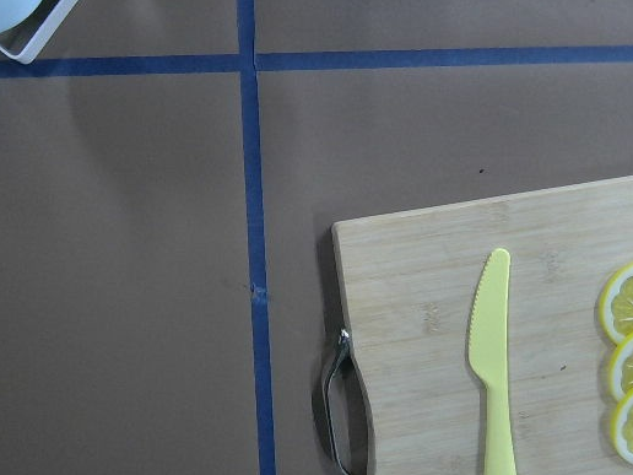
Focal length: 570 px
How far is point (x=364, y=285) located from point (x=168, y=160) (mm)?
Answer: 136 millimeters
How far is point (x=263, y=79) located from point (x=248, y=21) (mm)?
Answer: 34 millimeters
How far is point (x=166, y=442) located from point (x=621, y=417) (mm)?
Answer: 279 millimeters
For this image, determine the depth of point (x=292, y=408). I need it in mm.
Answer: 348 millimeters
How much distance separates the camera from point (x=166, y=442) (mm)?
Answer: 343 millimeters
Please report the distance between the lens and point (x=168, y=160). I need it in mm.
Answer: 332 millimeters
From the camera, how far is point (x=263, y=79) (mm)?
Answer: 334 millimeters
